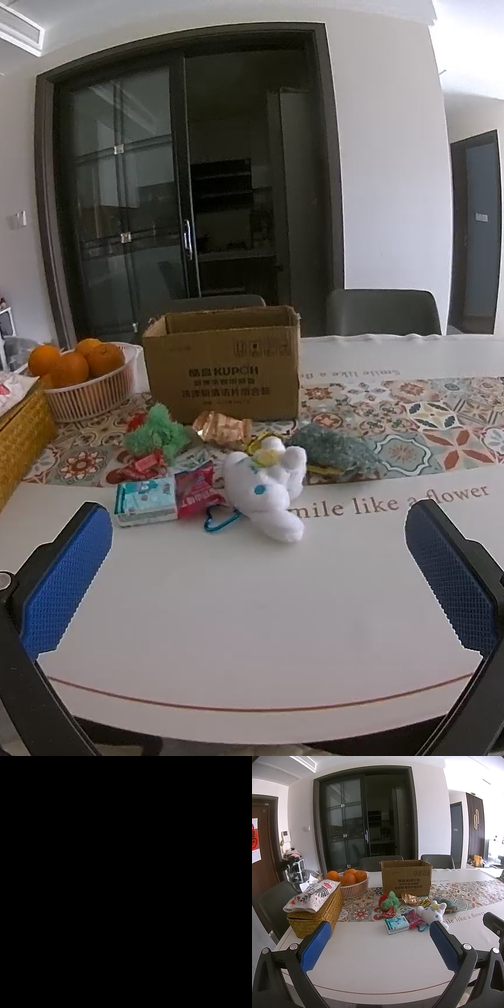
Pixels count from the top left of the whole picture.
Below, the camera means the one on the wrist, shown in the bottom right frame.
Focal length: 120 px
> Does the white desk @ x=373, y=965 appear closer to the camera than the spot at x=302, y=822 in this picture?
Yes.
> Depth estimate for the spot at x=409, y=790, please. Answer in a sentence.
The spot at x=409, y=790 sits 1.45 m from the camera.
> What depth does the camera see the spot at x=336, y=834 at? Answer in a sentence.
The spot at x=336, y=834 is at a depth of 1.71 m.
